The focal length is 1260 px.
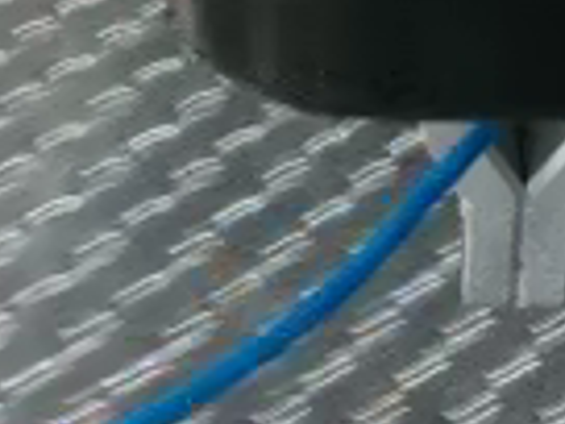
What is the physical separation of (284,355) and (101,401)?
3.8 centimetres

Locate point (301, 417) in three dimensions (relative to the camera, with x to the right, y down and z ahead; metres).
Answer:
(0.004, 0.042, 0.259)

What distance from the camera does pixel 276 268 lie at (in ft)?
0.912

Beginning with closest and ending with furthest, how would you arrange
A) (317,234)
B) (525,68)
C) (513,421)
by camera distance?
(525,68) → (513,421) → (317,234)

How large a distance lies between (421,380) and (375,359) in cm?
1.1

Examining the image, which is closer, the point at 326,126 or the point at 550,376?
the point at 550,376

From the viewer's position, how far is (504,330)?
0.272 metres

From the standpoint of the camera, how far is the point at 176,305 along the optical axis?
0.892 feet

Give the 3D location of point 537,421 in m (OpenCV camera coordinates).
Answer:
(0.053, 0.044, 0.261)

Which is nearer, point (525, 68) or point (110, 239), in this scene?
point (525, 68)

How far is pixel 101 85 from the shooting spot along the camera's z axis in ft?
0.996

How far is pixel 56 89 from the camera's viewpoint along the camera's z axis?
0.990ft

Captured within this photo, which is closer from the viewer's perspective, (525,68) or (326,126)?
(525,68)

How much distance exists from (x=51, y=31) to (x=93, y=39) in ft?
0.033

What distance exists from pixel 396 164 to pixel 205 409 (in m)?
0.075

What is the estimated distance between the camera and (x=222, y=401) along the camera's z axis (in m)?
0.260

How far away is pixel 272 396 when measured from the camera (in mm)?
262

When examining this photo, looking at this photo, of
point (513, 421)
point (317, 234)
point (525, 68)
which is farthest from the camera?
point (317, 234)

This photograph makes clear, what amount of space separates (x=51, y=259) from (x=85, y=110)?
0.041 metres

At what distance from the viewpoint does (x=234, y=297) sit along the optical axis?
27.4 centimetres

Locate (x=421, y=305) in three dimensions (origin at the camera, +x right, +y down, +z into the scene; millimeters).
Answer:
(30, 21, 274)

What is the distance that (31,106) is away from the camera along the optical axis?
29.9 cm
